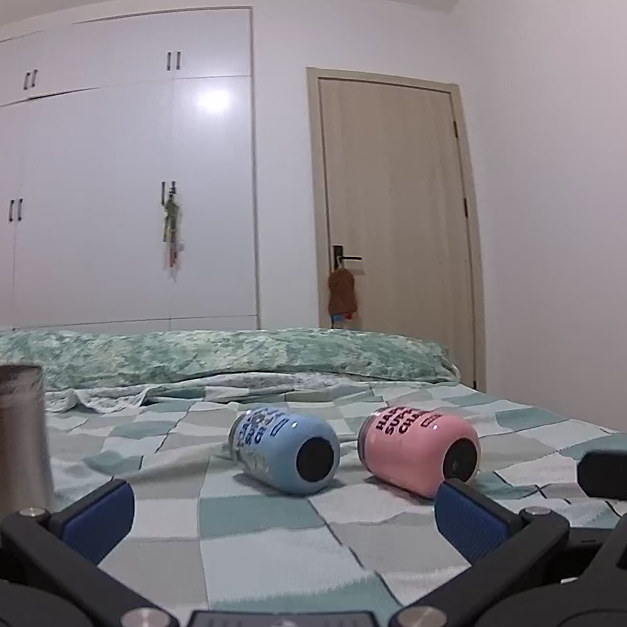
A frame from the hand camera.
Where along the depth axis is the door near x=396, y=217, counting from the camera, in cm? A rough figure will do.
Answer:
About 231 centimeters
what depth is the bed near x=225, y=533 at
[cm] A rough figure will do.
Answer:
About 35 centimeters
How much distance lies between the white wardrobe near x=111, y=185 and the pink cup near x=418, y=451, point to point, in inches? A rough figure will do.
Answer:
About 88 inches
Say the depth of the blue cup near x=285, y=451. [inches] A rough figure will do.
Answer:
About 17 inches
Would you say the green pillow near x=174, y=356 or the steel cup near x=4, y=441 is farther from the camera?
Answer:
The green pillow
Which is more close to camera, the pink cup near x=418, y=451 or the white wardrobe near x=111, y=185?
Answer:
The pink cup
